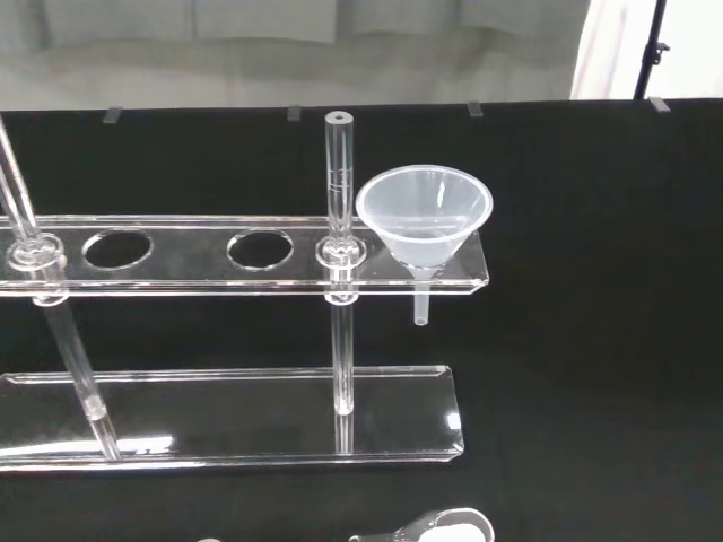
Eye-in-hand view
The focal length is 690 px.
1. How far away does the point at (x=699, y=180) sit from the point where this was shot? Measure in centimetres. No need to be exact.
The camera is 90cm from the point at (x=699, y=180).
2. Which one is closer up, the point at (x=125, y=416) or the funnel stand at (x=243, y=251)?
The funnel stand at (x=243, y=251).
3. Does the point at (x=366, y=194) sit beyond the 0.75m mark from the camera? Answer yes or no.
no
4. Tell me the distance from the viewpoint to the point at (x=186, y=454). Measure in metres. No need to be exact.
The depth is 0.57m.
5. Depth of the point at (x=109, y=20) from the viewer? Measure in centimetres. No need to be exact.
Roughly 120cm.
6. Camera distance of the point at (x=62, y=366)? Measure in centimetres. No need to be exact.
About 64cm.
